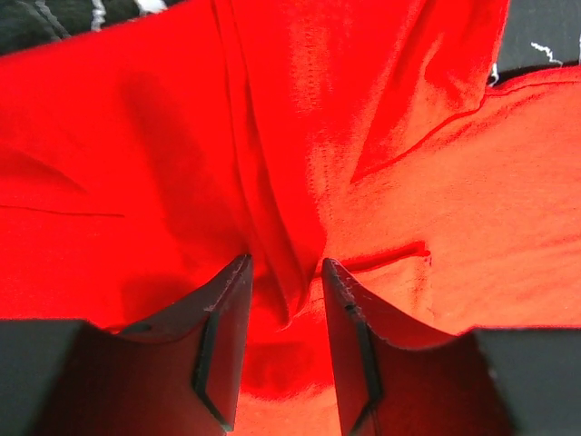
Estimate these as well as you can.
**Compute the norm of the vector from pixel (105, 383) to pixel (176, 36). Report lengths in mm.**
100 mm.

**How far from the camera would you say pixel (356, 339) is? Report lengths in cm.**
8.2 cm.

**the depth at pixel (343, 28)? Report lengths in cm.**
11.3 cm.

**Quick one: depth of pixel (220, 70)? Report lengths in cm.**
11.4 cm.

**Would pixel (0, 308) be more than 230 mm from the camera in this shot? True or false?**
False.

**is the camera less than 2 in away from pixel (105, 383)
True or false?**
True.

